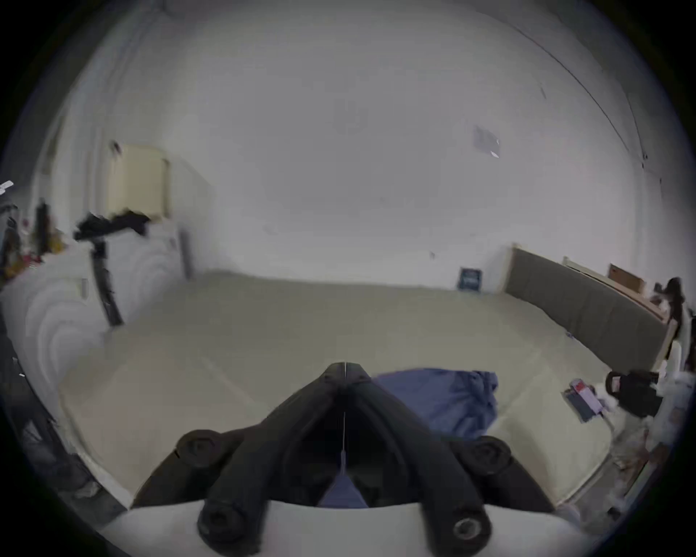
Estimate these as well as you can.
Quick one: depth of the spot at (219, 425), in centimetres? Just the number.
33.2
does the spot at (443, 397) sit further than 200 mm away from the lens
Yes.
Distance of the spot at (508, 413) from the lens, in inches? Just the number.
13.6
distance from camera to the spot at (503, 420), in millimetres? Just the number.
329
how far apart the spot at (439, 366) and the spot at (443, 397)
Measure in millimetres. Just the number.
144
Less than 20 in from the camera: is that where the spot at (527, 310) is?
No.
